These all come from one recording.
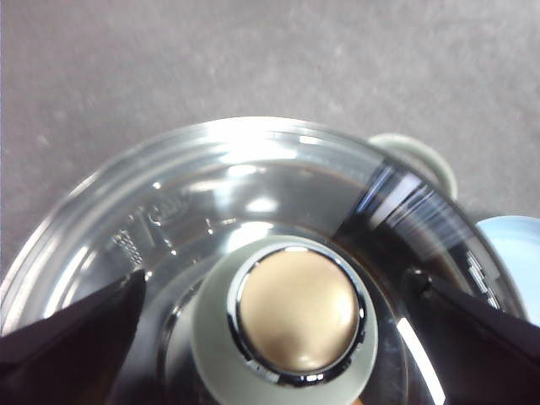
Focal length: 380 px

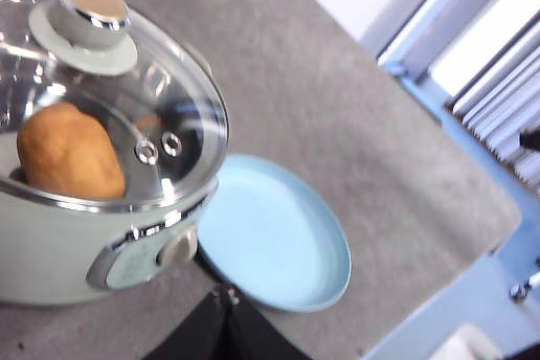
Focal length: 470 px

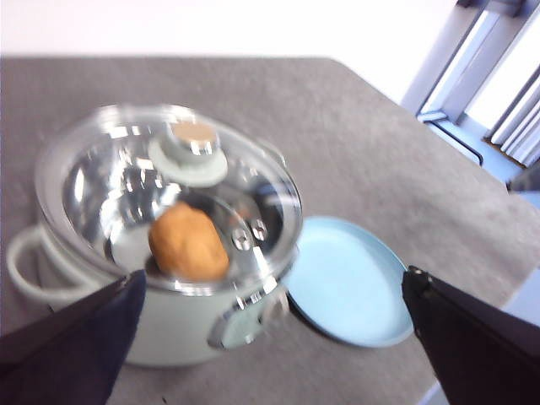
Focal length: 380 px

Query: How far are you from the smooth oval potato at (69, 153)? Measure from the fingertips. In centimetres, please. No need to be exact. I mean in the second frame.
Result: 23 centimetres
